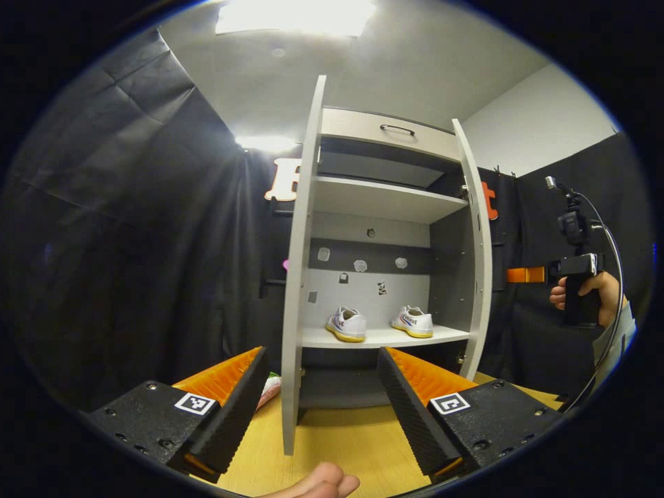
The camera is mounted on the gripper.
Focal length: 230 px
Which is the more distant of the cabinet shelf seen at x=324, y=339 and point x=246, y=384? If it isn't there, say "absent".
the cabinet shelf seen at x=324, y=339

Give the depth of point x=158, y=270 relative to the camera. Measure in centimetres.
56.0cm

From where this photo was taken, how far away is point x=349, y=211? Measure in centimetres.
75.8cm

